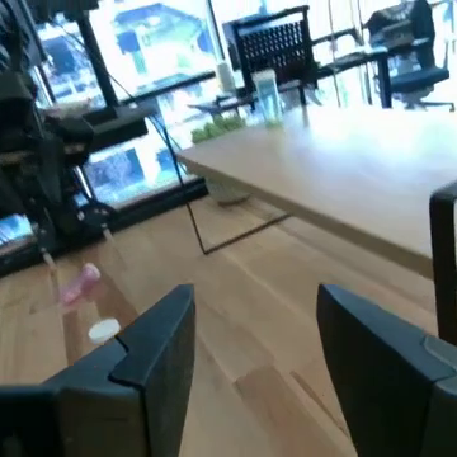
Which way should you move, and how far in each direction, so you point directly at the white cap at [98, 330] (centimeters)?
12.0 cm to the left, 15.2 cm down
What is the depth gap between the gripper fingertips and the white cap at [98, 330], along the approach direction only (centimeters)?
Around 20.7 cm
